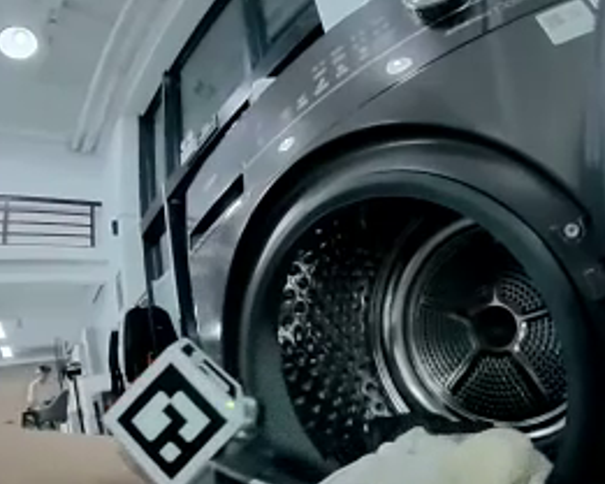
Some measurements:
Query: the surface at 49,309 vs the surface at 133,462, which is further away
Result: The surface at 49,309.
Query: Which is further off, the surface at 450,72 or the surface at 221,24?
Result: The surface at 221,24.
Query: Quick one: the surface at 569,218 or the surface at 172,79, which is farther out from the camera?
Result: The surface at 172,79.
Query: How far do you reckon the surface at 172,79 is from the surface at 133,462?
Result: Approximately 5.07 m.
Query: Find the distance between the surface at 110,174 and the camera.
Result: Approximately 5.00 m.
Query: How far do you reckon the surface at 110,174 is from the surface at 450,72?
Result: Approximately 5.64 m.
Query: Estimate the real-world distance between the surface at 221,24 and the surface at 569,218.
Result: Approximately 4.40 m.
